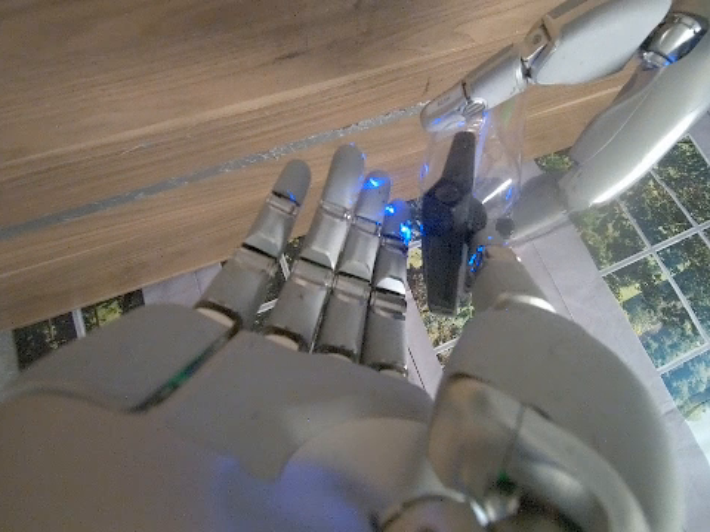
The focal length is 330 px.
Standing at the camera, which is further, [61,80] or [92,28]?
[61,80]

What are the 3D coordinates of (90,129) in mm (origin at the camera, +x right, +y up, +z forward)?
(-242, 116, 338)

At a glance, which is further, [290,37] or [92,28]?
[290,37]

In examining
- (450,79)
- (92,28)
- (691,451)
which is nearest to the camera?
(92,28)

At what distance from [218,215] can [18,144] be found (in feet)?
0.71

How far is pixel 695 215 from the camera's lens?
25.76 inches

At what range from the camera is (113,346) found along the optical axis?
0.07m

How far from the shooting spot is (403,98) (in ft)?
1.39

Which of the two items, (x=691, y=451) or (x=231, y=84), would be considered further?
(x=691, y=451)

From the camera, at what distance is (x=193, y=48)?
29.9 cm

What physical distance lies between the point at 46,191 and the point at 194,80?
0.21 meters

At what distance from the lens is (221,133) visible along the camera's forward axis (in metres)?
0.39

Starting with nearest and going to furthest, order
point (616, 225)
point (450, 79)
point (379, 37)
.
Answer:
point (379, 37), point (450, 79), point (616, 225)

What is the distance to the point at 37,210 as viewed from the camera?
408 millimetres

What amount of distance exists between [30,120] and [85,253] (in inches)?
9.48

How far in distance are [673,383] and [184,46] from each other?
0.87 metres

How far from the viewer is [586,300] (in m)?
0.62

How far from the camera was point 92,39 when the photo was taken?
273 millimetres

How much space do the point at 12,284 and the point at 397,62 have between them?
596 millimetres

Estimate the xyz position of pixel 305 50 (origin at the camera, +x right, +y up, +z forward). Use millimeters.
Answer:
(-45, 189, 329)

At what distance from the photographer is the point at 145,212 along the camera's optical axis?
466 mm

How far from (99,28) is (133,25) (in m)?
0.02

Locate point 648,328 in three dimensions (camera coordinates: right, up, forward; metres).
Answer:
(0.580, -0.115, 0.594)
